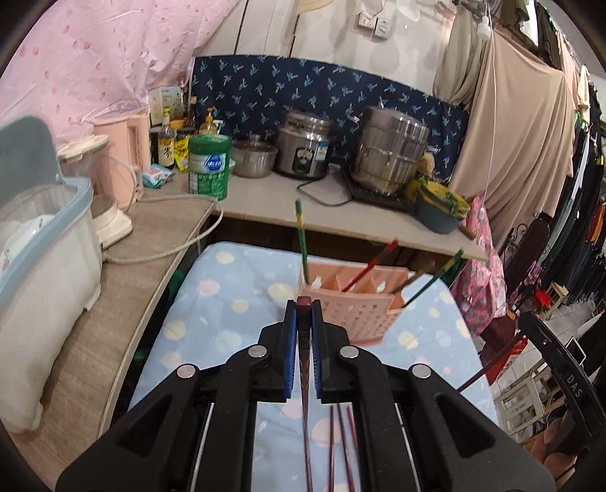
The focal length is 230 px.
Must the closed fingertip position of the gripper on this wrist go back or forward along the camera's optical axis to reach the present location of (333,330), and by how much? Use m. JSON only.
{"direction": "back", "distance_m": 0.034}

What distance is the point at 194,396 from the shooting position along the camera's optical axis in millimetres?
55

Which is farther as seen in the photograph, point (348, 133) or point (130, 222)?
point (348, 133)

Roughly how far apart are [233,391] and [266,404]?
0.308m

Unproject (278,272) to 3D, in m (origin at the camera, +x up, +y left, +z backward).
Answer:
(-0.061, 0.059, -0.531)

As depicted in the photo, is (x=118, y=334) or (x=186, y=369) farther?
(x=118, y=334)

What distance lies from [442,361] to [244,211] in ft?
2.089

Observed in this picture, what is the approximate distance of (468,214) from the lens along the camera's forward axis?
3.363ft

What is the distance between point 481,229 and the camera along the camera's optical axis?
91.6 centimetres

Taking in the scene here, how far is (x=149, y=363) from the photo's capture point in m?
0.288

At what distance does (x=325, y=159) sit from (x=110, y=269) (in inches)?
32.69

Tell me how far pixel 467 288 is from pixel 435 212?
43.0 cm

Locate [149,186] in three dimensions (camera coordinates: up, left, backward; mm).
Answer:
(203, 527, -654)

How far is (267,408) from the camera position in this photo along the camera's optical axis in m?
0.283

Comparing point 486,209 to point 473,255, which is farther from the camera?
point 486,209

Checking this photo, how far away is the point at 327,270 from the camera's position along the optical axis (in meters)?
0.365

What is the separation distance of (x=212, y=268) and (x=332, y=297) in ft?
1.004

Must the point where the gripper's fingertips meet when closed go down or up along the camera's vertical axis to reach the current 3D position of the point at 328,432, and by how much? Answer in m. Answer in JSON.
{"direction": "down", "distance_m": 0.244}

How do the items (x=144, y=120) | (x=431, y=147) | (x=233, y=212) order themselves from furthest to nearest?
1. (x=431, y=147)
2. (x=233, y=212)
3. (x=144, y=120)

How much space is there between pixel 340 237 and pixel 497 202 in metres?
1.091

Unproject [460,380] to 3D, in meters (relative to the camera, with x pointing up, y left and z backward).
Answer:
(-0.284, -0.329, -0.345)

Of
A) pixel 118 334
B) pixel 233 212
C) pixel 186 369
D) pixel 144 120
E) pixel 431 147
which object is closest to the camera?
pixel 186 369

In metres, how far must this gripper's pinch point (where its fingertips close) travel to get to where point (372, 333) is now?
0.312

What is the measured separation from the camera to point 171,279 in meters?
0.464

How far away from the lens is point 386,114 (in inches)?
27.36

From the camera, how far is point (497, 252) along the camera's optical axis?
1.129 m

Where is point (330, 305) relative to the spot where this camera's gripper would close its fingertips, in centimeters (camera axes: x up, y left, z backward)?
(-5.2, -3.9, -19.7)
